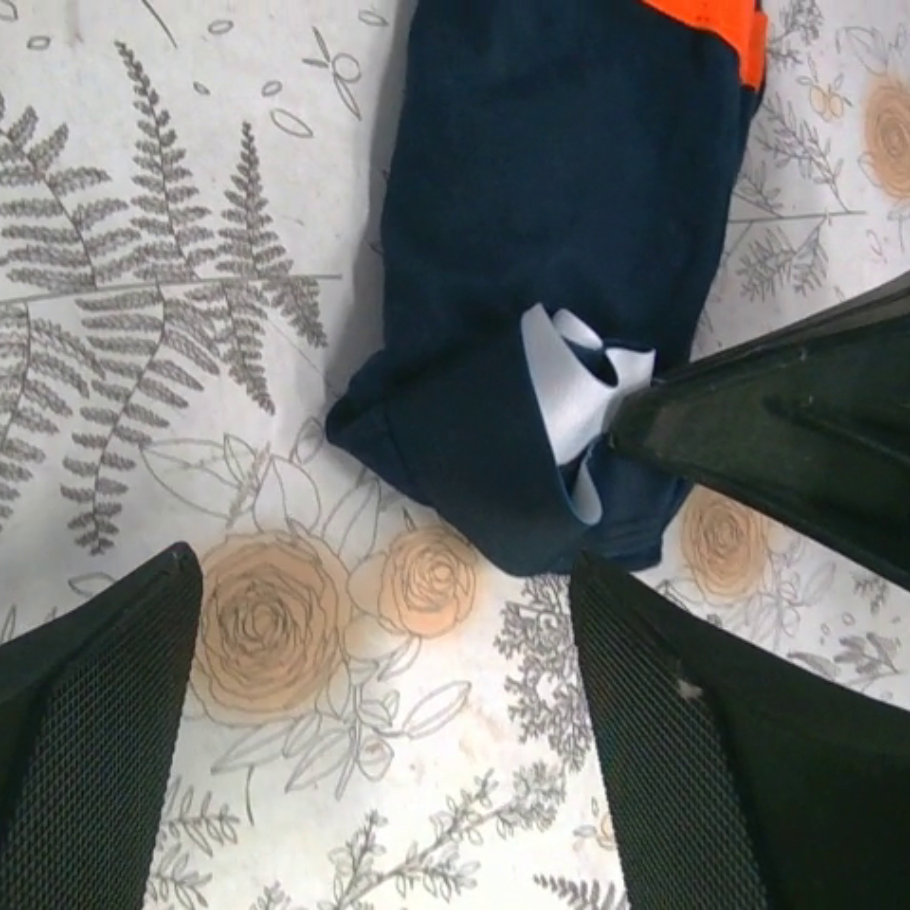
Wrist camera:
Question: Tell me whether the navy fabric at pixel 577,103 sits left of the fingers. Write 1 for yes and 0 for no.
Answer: 0

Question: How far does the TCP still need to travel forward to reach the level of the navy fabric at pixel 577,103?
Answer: 10.4 centimeters.

